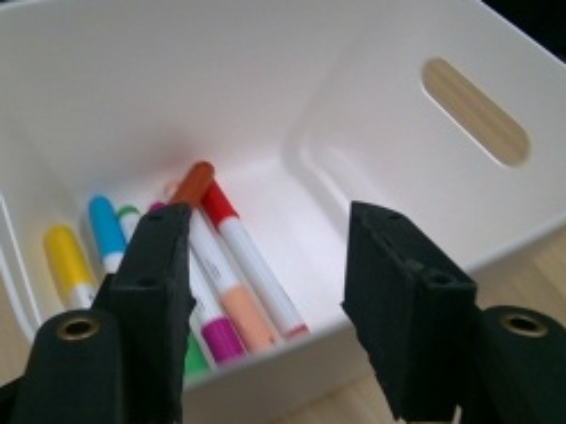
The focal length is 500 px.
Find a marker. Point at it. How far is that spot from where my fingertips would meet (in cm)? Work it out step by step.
Where the fingertips would meet: pixel (266, 236), depth ≈ 11.2 cm
Marker: pixel (62, 247), depth ≈ 28.5 cm
Ahead = object depth - fingertip depth = 28.5 - 11.2 = 17.3 cm
Right of the fingertips ≈ -10.3 cm
Down from the fingertips ≈ 1.6 cm
Distance = √(ahead² + right² + down²) = √(17.3² + (-10.3)² + 1.6²) = 20.2 cm
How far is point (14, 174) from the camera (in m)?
0.247
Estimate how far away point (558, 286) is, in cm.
34.0
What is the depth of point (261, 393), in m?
0.171
